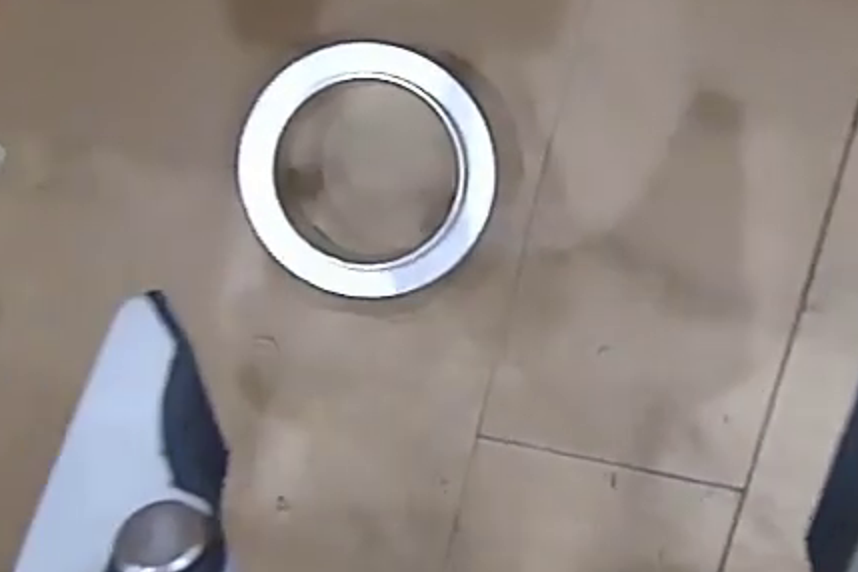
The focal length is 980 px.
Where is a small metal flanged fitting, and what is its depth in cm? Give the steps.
Location: (333, 67)
Endpoints: (239, 155), (496, 184)
Apparent span = √((496 − 239)² + (184 − 155)²) = 259 px
True span ≈ 5.1 cm
Depth = focal length × true span / apparent span = 980 × 5.1 / 259 = 19.3 cm
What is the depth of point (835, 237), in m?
0.216
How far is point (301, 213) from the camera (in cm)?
20.8
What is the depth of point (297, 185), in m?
0.210
